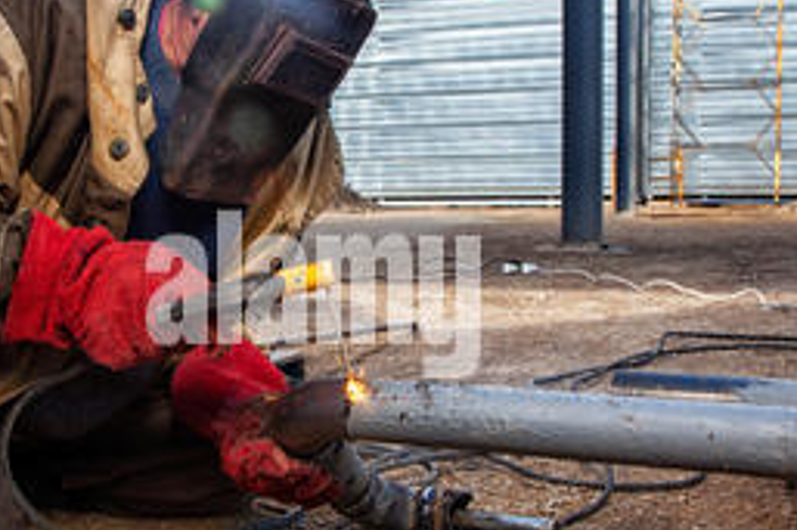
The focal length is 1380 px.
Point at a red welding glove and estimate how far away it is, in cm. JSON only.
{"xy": [94, 292], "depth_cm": 150.1}
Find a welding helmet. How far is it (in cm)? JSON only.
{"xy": [265, 41], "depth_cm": 159.9}
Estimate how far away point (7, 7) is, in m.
1.687
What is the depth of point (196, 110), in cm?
166.0
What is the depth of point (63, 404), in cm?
176.2
